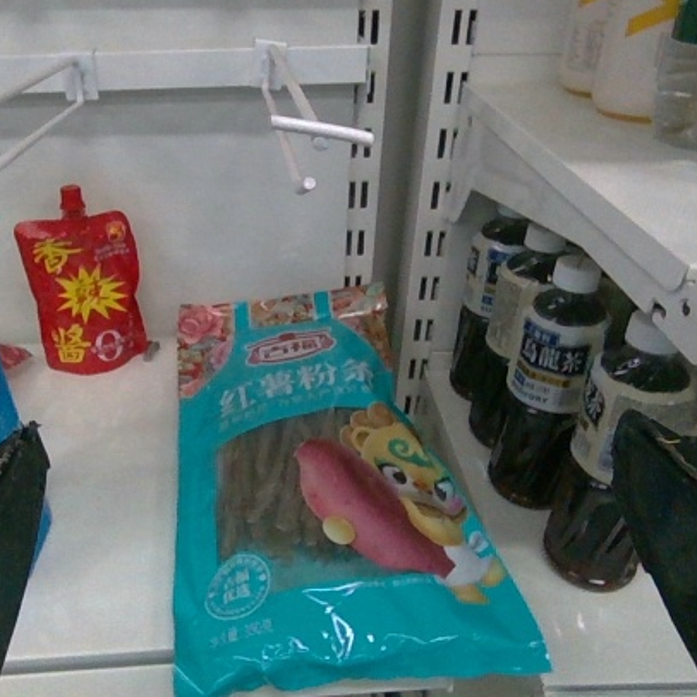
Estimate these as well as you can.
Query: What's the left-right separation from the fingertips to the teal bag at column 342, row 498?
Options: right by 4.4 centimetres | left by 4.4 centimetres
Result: right by 4.4 centimetres
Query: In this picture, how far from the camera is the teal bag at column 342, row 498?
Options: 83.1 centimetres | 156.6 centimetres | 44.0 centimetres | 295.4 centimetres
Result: 44.0 centimetres
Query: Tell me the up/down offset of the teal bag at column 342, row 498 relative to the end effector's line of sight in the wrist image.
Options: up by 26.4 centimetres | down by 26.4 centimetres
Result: down by 26.4 centimetres
